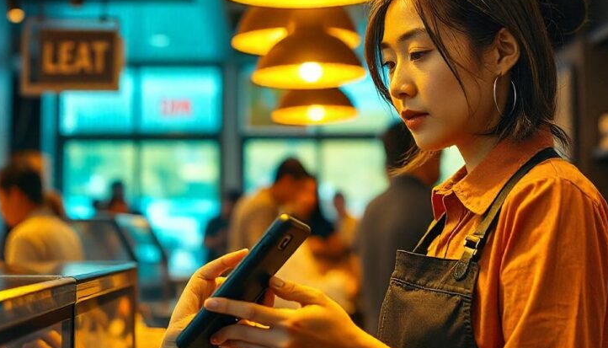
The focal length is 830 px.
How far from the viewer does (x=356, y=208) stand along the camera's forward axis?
11.8 meters

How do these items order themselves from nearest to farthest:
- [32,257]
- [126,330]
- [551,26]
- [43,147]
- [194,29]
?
1. [551,26]
2. [126,330]
3. [32,257]
4. [194,29]
5. [43,147]

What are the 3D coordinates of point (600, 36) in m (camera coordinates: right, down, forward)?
(1.66, -0.77, 4.67)

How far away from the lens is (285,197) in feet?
17.0

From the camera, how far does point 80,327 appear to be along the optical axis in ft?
5.17

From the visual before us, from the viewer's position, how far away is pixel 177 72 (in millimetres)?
11719

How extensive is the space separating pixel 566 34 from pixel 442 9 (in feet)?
1.85

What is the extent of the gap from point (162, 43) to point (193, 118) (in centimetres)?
158

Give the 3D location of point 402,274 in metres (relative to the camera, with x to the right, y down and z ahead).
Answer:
(0.16, 0.17, 1.39)

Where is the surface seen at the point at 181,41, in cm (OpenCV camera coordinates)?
(-152, -164, 1015)

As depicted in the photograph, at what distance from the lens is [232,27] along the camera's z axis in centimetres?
916

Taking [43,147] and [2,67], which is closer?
[2,67]

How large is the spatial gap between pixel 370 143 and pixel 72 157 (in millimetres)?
4208

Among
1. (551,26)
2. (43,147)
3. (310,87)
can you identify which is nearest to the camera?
(551,26)

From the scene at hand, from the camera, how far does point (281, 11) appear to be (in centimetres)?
311

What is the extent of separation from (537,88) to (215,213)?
10.4m

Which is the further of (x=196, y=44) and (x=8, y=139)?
(x=196, y=44)

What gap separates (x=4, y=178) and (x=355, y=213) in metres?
7.61

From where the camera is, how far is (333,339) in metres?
1.05

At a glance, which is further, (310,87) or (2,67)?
(2,67)

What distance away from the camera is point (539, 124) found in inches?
51.9

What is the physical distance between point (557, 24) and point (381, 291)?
2.05m

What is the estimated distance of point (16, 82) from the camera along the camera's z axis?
35.8ft
